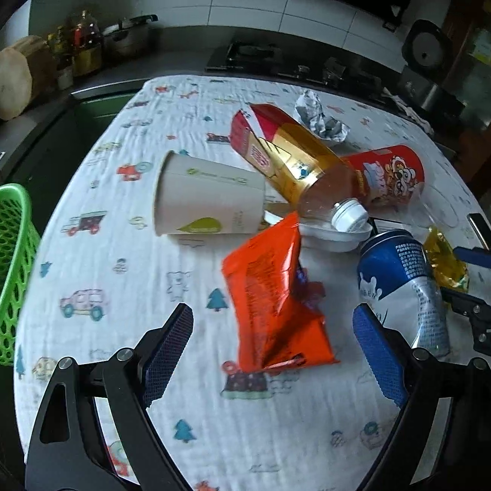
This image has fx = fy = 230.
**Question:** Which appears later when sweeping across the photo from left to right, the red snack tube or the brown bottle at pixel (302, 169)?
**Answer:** the red snack tube

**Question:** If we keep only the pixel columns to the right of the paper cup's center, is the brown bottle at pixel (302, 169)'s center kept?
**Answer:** yes

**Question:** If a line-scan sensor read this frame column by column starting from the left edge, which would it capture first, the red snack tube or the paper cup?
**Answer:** the paper cup

